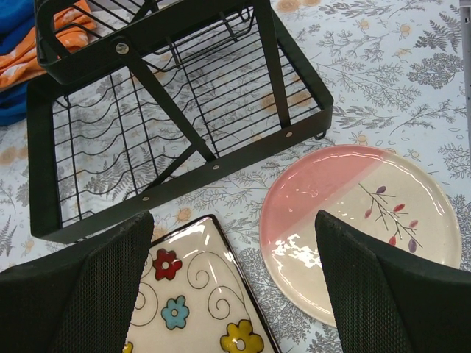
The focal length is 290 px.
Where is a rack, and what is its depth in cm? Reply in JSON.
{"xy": [110, 137], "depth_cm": 48.1}
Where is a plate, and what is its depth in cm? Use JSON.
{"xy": [369, 187], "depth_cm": 34.0}
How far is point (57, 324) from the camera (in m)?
0.070
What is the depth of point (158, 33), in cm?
18.6
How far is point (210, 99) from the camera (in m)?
0.458
